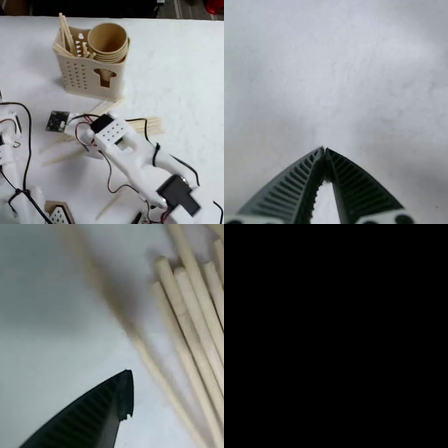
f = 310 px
The distance from the camera to the loose chopsticks located at x=200, y=323 is 147 millimeters.
The z-distance from the camera to the point at x=99, y=278 is 142 millimeters.
The vector from the loose chopsticks located at x=200, y=323 to the point at x=99, y=278 has a length of 53 millimeters.
The point at x=46, y=320 has a depth from the camera of 148 millimeters.
Seen from the camera, the point at x=121, y=430 lies at a depth of 168 millimeters.
In camera coordinates, the point at x=114, y=295 has a depth of 144 millimeters.
From the lens, the point at x=95, y=239 is about 136 millimeters away.
